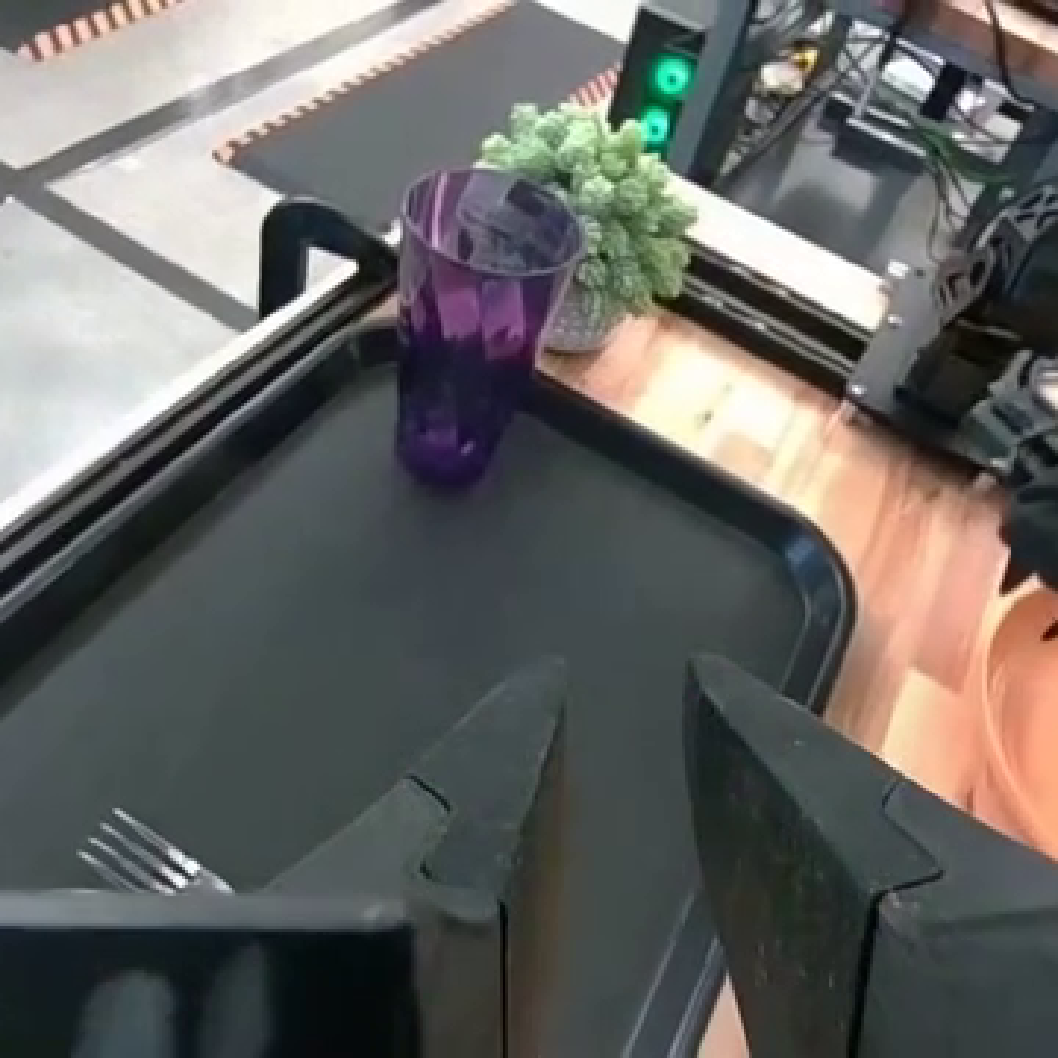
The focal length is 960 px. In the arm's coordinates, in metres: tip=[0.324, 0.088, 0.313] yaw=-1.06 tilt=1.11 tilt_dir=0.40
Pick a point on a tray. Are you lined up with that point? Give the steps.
Tray: at (339, 677)
Spot straight below the gripper: below the image
Offset right in the image ≈ -0.050 m
Offset up in the image ≈ 0.206 m
Image right, in the arm's axes = (cos(yaw), sin(yaw)) = (cos(-1.06), sin(-1.06)) = (0.489, -0.872)
Image up, in the arm's axes = (-sin(yaw), cos(yaw)) = (0.872, 0.489)
Move = offset right · image right + offset up · image up = -0.050 · (0.489, -0.872) + 0.206 · (0.872, 0.489) = (0.155, 0.144) m
Target = tip + move = (0.324, 0.088) + (0.155, 0.144) = (0.479, 0.232) m
Distance to move = √(0.155² + 0.144²) = 0.212 m
Lined up (within 0.02 m)? 0.212 ≥ 0.02, so no
